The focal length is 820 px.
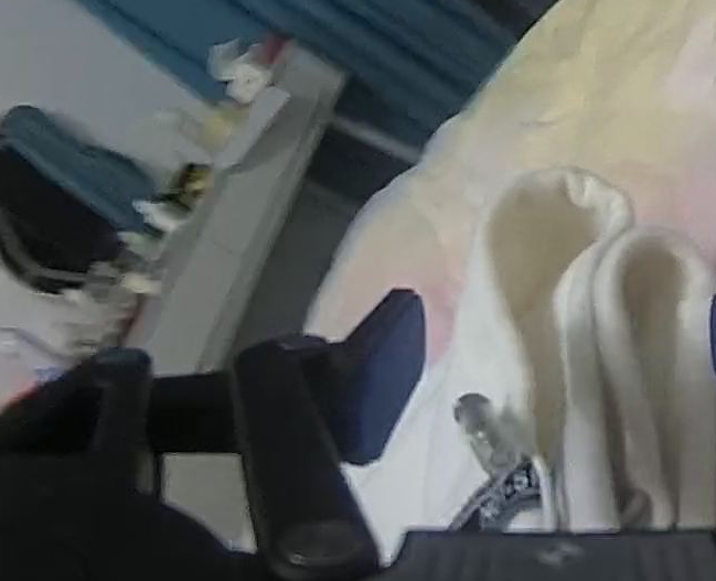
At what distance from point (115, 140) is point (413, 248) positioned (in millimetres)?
1746

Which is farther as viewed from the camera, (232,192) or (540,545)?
(232,192)

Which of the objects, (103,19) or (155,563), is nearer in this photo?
(155,563)

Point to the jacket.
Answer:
(615, 310)

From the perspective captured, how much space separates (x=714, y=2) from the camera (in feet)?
1.24

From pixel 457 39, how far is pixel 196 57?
79.8 centimetres

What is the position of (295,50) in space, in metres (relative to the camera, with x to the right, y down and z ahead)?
(-0.168, -0.583, 1.980)

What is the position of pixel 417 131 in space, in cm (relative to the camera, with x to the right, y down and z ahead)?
(15.8, -42.5, 217.8)

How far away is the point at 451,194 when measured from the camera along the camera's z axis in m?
0.59

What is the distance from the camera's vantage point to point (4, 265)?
1.86 meters

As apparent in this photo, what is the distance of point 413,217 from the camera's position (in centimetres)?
63.9

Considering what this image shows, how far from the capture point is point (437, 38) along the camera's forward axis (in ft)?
6.33

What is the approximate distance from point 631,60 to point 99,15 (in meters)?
2.13

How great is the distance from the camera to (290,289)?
2.27m

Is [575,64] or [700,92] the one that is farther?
[575,64]

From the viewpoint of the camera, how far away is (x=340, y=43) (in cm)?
205.2

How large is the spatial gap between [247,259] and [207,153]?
1.697 ft

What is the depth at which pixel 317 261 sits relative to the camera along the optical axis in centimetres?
231.1
